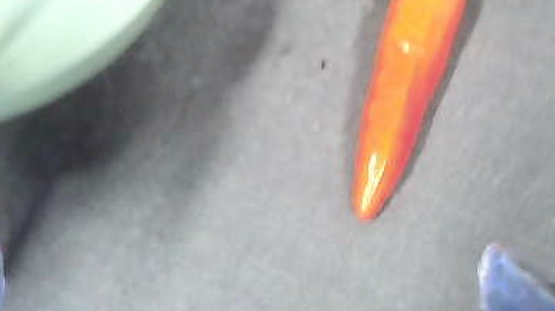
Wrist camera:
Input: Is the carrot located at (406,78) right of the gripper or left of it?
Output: right
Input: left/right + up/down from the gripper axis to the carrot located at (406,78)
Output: right by 0.082 metres / down by 0.032 metres
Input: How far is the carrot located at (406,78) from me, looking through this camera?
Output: 0.356 metres
